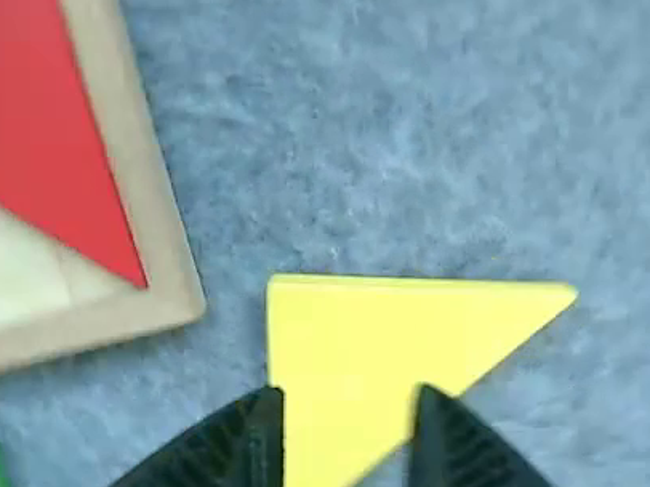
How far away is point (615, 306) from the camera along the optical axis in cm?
16.4

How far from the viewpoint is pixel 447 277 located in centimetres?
16.6

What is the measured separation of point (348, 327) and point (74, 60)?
0.266 feet

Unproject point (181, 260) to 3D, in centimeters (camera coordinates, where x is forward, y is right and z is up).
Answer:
(16.2, -3.2, -0.4)

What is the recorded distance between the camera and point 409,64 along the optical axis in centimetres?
15.6

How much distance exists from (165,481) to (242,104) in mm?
91

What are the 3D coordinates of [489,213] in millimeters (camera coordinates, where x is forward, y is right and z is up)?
(162, 37, 7)

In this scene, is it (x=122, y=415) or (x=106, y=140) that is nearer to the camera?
(x=106, y=140)

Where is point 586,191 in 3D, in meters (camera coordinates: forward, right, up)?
(0.158, 0.057, 0.011)

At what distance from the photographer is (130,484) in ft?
0.31

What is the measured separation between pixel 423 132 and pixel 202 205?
2.09 inches

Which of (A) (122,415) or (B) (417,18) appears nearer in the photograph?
(B) (417,18)

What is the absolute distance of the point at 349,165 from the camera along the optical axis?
0.532ft

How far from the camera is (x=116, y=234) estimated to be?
0.16 meters

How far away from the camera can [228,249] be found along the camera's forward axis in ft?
0.56

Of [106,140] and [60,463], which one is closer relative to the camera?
[106,140]

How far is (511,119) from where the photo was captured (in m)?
0.16

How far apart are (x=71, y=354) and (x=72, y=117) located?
0.200ft

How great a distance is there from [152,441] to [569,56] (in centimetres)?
13.5

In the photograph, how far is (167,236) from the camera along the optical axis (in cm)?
16.0
